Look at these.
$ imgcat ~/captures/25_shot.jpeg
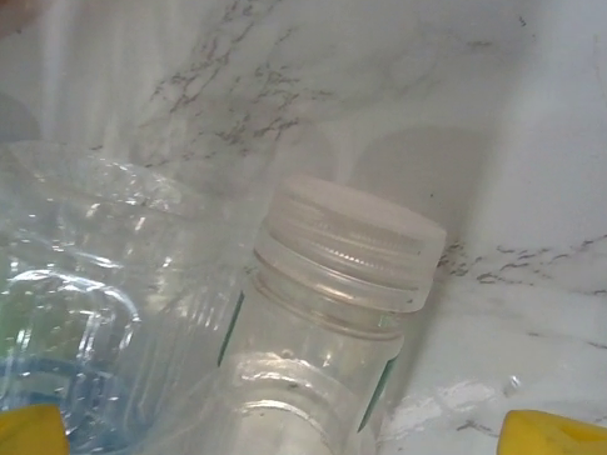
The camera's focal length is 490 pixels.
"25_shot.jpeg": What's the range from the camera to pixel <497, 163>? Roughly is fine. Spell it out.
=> One hundred thirty-one millimetres
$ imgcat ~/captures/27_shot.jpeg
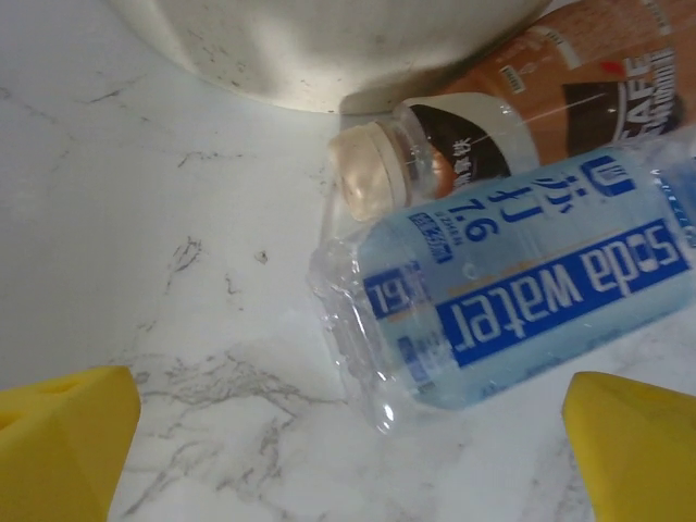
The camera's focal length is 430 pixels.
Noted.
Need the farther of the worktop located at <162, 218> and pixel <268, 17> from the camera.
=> The worktop located at <162, 218>
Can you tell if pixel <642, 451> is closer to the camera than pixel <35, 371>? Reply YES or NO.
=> YES
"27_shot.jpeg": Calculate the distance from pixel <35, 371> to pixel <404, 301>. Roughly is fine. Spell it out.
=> One hundred twenty-three millimetres
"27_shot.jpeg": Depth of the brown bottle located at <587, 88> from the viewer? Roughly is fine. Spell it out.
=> One hundred thirty-three millimetres
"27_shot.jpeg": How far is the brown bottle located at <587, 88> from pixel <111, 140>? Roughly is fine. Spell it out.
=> One hundred sixty-seven millimetres
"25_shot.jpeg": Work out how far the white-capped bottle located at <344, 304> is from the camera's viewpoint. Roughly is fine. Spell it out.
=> One hundred thirty-nine millimetres
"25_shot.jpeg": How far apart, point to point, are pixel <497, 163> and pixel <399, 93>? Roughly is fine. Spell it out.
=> Thirty-two millimetres
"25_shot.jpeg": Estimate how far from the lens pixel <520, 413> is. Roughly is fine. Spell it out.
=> Eighty-eight millimetres
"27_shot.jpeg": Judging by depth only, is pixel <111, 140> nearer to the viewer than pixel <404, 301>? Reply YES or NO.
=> NO
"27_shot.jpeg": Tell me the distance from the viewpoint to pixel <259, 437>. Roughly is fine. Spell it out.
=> One hundred forty-two millimetres
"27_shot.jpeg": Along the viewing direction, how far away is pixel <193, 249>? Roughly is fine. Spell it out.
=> One hundred fifty-four millimetres
